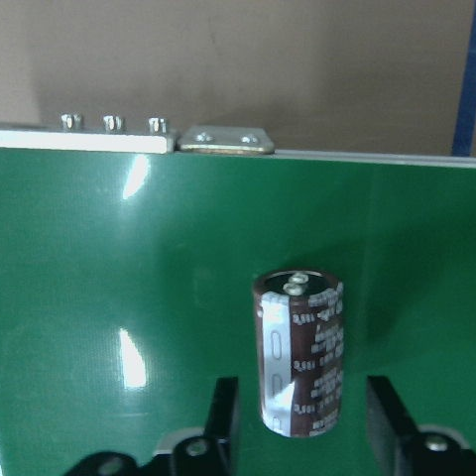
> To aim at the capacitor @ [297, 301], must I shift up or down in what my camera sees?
Up.
